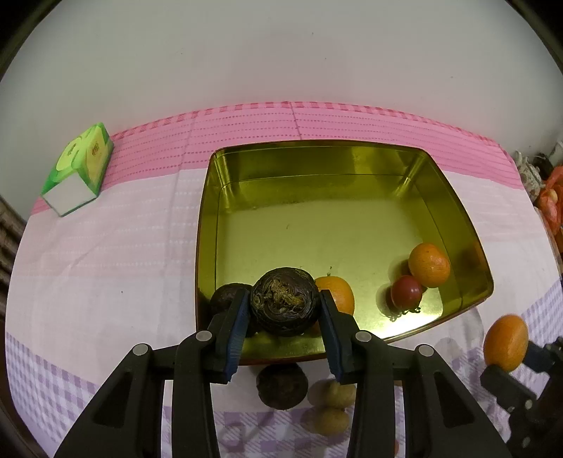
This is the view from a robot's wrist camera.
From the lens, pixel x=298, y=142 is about 7 inches away.
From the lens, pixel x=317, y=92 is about 12 inches away.
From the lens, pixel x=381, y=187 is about 9 inches away.
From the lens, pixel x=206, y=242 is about 6 inches away.
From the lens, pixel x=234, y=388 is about 5 inches away.
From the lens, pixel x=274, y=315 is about 4 inches away.
